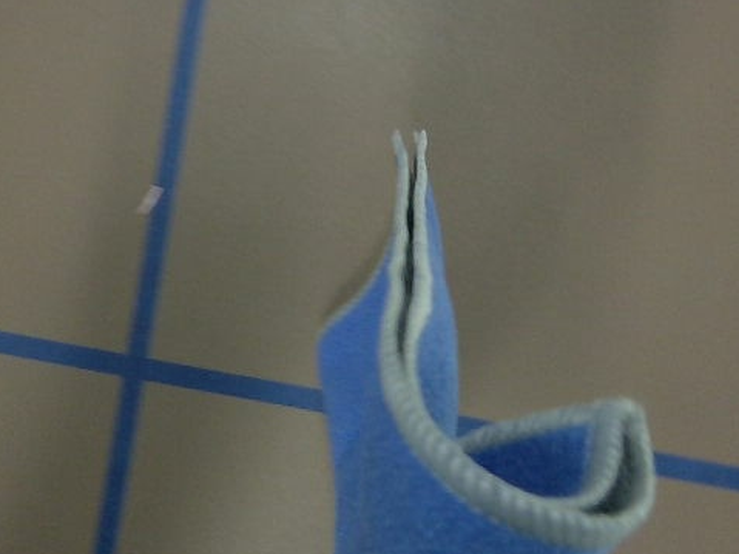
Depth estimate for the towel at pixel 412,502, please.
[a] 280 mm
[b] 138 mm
[b]
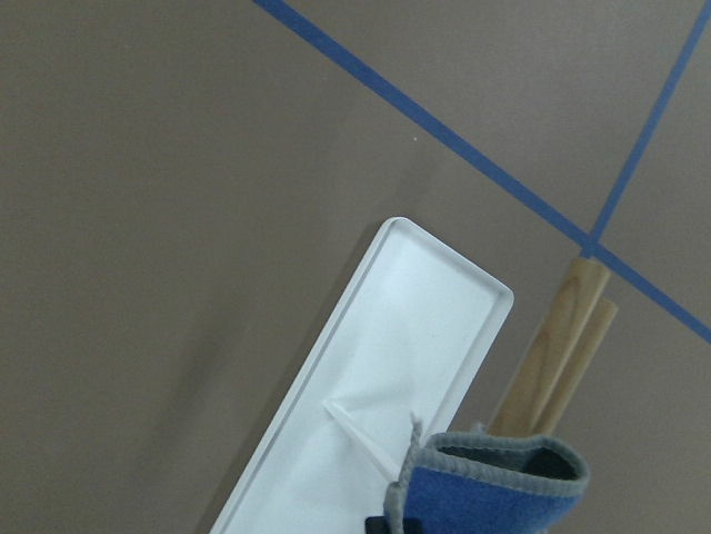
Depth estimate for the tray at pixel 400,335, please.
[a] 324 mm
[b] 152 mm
[a]
